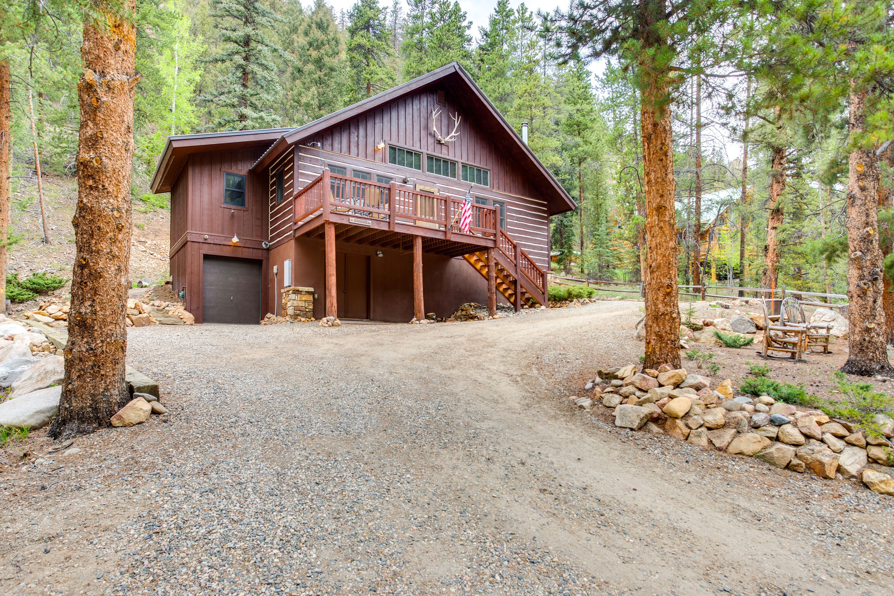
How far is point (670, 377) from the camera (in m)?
4.82
